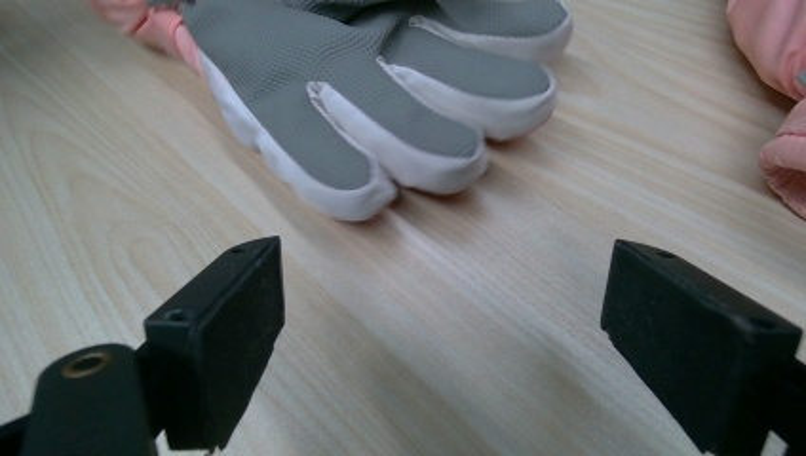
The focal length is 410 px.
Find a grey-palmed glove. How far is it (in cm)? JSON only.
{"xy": [356, 88], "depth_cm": 14.3}
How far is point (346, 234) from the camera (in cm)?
14.7
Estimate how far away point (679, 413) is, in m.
0.073
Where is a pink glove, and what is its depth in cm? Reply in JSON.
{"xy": [768, 21], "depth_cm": 14.8}
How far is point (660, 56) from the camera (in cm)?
17.5
